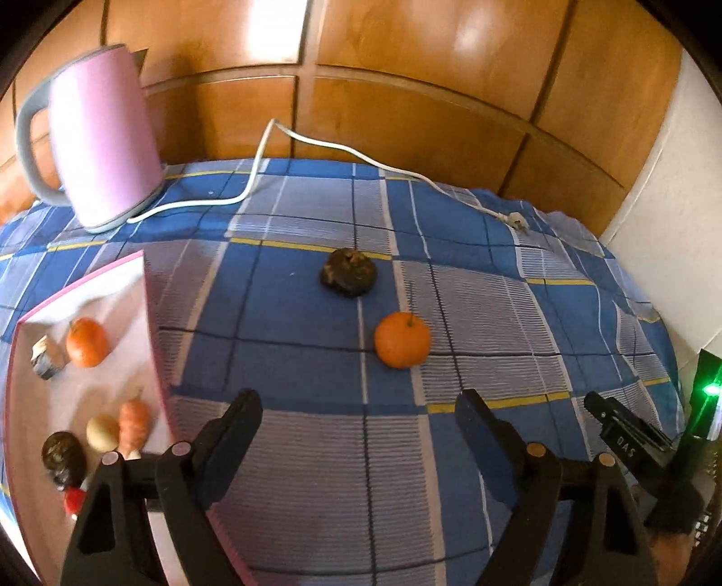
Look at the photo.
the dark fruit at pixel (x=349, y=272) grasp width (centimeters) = 4.5
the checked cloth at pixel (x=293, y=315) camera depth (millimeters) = 214
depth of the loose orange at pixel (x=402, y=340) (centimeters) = 18.3
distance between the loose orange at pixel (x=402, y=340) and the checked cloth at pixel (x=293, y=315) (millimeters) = 87
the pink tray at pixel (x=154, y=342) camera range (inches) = 5.9
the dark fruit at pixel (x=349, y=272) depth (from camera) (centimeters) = 22.4
